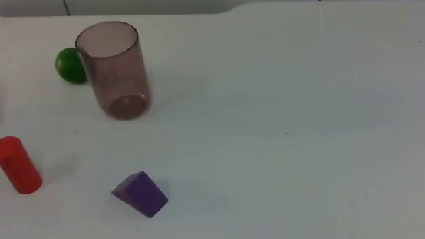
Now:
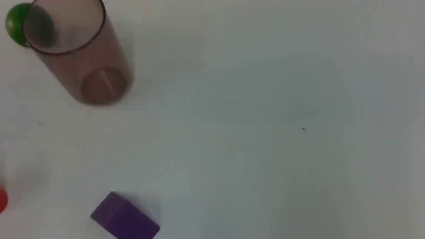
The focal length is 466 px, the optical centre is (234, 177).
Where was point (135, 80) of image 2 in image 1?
[153, 104]
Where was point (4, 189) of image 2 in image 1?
[40, 175]
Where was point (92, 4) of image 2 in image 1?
[126, 32]
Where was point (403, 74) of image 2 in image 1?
[364, 101]
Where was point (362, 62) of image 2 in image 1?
[332, 93]
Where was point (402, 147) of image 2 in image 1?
[366, 146]
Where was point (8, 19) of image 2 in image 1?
[58, 60]
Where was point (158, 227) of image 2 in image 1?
[167, 200]
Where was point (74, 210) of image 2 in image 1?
[97, 190]
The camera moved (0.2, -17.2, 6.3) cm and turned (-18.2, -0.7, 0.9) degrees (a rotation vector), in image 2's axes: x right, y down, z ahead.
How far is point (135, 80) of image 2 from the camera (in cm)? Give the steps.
Match in image 1: (153, 104)
Lens distortion: small
Corrected for the turn = (153, 104) rotated by (18.2, 0.7, -0.9) degrees = (148, -60)
Shift in y = -60 - 80 = -140 px
Pixels from centre = -60 - 177 = -237 px
Depth = (focal length · move down - pixels from centre · move ahead) / shift = (466 · (-17.2) - (-237) · 6.3) / (-140) = (-8015.2 - (-1493.1)) / (-140) = -6522.1 / (-140) = 46.6 cm
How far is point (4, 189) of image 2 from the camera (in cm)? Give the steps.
Match in image 1: (40, 175)
Lens distortion: small
Corrected for the turn = (40, 175) rotated by (18.2, 0.7, -0.9) degrees = (35, 25)
Shift in y = 25 - 189 = -164 px
Pixels from centre = 25 - 177 = -152 px
Depth = (focal length · move down - pixels from centre · move ahead) / shift = (466 · (-17.2) - (-152) · 6.3) / (-164) = (-8015.2 - (-957.6)) / (-164) = -7057.6 / (-164) = 43.0 cm
